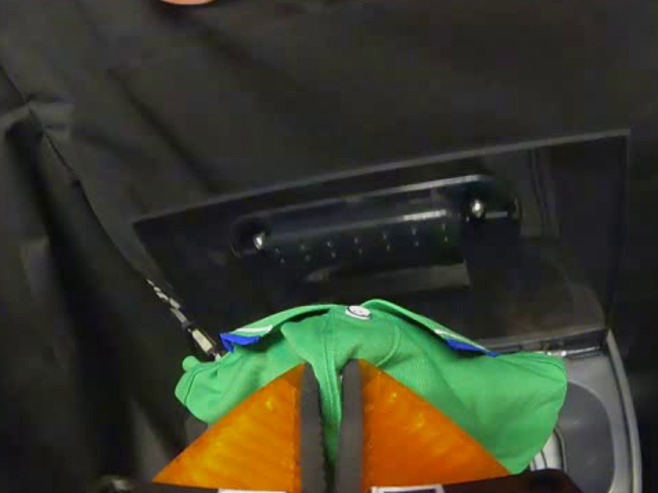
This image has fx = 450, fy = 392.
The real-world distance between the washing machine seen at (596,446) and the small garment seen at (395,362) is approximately thirty-four centimetres.
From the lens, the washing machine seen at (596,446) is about thirty-two centimetres away.
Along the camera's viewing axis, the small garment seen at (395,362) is fourteen centimetres out.
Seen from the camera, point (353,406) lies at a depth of eleven centimetres.
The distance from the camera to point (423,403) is twelve centimetres.
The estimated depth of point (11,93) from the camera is fifty-five centimetres.
